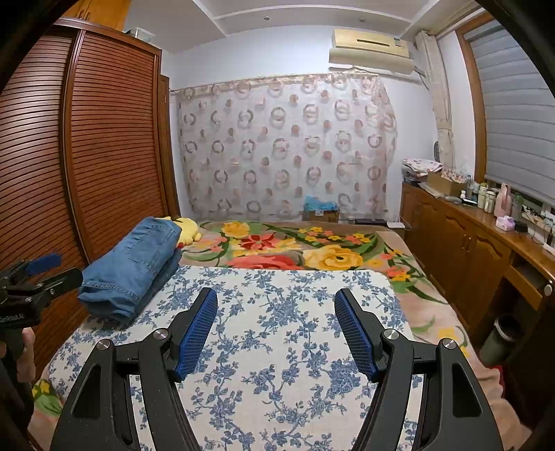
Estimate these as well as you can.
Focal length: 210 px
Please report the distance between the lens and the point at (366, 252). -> It's about 3.8 feet away.
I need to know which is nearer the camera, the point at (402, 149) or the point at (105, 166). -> It's the point at (105, 166).
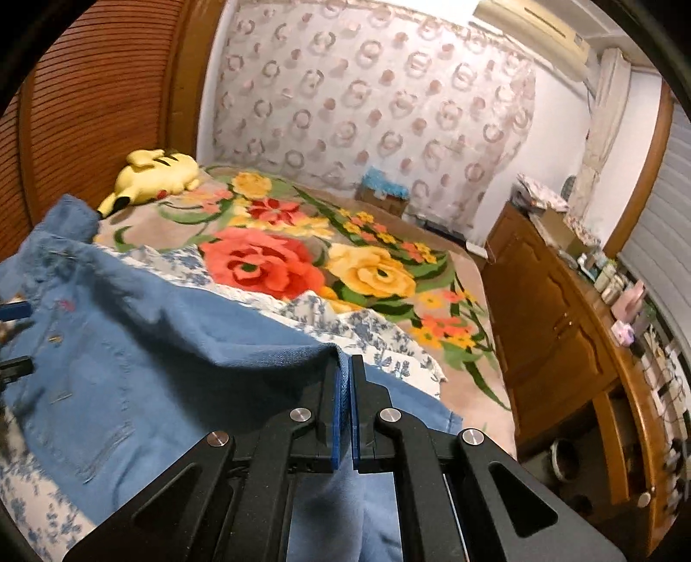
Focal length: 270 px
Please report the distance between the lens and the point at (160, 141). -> It's about 2.9 feet away.
